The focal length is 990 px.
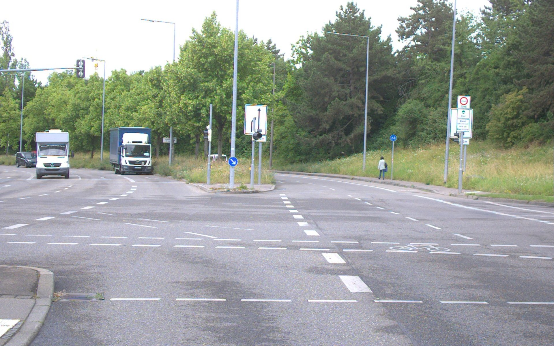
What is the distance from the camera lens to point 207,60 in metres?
63.0

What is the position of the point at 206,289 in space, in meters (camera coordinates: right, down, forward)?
(-0.77, 1.34, 11.17)

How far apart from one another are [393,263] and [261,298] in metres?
4.06

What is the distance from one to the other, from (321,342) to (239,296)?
2.65m

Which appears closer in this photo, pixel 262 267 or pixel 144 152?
pixel 262 267

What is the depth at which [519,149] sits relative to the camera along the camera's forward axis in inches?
2765

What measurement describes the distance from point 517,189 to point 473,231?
72.7ft

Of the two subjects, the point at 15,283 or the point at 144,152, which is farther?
the point at 144,152

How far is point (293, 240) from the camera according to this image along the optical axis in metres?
18.3

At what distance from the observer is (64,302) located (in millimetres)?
10147

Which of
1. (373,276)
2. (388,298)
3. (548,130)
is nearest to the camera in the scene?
(388,298)

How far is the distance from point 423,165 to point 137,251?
5786 cm

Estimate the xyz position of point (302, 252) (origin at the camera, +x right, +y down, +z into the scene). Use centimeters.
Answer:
(43, 132, 1571)

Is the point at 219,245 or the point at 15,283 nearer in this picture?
the point at 15,283

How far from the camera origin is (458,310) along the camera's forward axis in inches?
389

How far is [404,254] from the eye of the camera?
15682mm

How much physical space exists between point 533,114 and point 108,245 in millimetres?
57677

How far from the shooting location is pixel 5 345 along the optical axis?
7.72 metres

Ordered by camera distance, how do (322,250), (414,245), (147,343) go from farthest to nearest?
1. (414,245)
2. (322,250)
3. (147,343)

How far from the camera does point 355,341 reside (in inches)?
322

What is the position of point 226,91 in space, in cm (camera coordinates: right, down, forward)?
(-297, -476, 6086)

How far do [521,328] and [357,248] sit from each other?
7888 mm

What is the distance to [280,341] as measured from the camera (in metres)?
8.16
